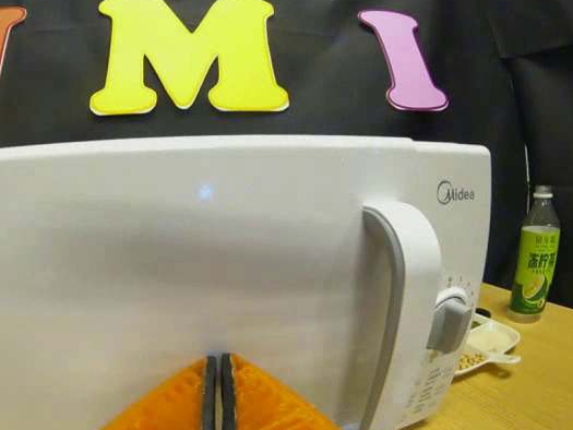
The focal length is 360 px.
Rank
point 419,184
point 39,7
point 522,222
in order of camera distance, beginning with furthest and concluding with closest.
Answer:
point 522,222 > point 39,7 > point 419,184

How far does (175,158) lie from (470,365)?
0.356 metres

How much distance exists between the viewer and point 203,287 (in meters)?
0.133

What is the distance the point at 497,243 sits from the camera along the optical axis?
77.0 centimetres

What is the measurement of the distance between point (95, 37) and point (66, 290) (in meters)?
0.556

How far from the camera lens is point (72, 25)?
43.2cm

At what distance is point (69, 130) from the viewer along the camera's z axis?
450 mm

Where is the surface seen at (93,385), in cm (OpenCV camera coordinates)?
(-8.3, 9.0, 12.2)

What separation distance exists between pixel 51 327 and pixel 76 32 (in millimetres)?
580

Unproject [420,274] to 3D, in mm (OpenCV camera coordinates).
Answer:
(54, 26, 129)

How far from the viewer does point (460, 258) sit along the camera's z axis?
0.584 feet

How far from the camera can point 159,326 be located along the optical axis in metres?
0.129

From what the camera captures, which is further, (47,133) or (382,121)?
(382,121)

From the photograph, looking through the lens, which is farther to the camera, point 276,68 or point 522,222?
point 522,222

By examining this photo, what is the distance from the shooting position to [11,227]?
0.104m

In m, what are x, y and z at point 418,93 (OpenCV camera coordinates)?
(0.285, -0.279, 0.652)

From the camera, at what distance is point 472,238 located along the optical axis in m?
0.180

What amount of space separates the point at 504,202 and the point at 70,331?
925 mm

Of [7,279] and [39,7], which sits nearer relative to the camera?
[7,279]

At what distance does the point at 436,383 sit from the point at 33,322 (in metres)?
0.247

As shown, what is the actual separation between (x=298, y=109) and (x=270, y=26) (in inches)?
7.79

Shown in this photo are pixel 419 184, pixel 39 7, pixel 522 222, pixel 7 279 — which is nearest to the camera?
pixel 7 279

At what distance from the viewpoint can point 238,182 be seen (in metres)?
0.130
